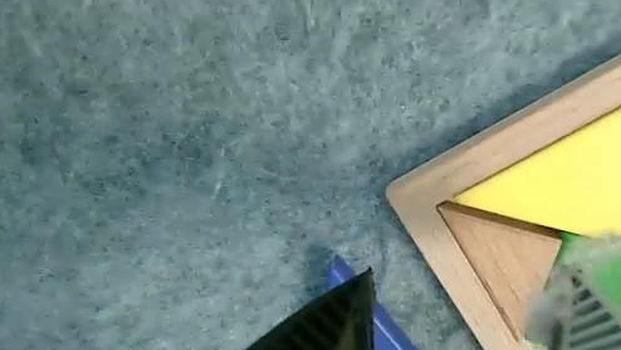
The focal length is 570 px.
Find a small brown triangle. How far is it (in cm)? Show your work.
Location: (512, 253)
Opposite edges: (477, 272), (549, 229)
Size in the image = sqrt((549 - 477)^2 + (272 - 229)^2) = 84 px
True size: about 2.3 cm
Depth = focal length * true size / size in the image = 570 * 2.3 / 84 = 15.6 cm
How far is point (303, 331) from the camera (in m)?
0.11
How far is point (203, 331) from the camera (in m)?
0.18
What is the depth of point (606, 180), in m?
0.15
